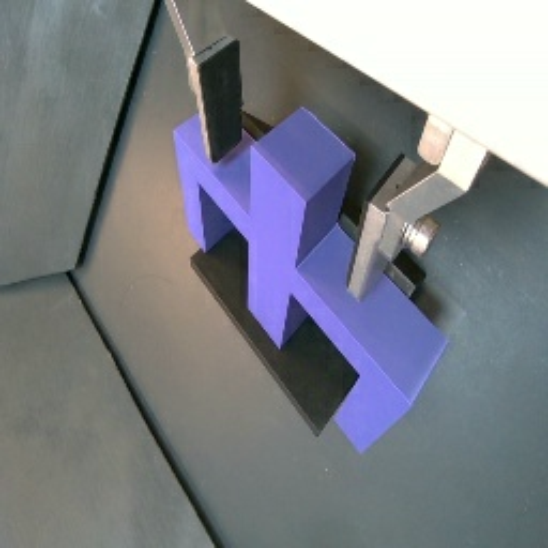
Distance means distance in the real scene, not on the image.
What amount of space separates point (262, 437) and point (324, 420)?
7.9cm

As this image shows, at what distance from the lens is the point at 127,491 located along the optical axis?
290 mm

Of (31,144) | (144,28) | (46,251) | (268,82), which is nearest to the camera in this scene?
(268,82)

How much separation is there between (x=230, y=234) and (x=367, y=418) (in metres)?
0.132

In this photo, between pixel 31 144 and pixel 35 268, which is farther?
pixel 35 268

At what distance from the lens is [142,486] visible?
0.955 ft

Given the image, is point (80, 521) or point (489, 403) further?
point (80, 521)

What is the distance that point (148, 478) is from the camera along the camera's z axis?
0.965ft

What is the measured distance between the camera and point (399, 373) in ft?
0.434

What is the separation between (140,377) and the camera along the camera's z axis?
12.74 inches

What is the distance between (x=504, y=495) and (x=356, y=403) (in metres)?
0.094

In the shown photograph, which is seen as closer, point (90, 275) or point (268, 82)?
point (268, 82)

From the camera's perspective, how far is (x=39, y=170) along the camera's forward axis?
12.33 inches

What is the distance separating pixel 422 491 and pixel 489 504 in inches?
1.30

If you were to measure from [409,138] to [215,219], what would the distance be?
0.406 ft

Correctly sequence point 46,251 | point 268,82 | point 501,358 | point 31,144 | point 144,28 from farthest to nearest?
point 46,251 > point 31,144 > point 144,28 > point 268,82 > point 501,358

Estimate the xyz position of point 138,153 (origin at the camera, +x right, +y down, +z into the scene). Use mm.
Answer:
(-119, -83, 305)

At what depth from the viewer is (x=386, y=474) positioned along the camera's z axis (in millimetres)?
207

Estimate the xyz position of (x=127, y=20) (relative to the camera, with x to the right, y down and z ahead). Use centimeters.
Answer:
(-11.6, -15.7, 27.4)

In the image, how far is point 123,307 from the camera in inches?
13.00

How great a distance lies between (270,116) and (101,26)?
0.162 metres

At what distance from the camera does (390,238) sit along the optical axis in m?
0.111

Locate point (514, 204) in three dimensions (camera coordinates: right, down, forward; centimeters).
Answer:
(12.4, -2.6, 16.6)
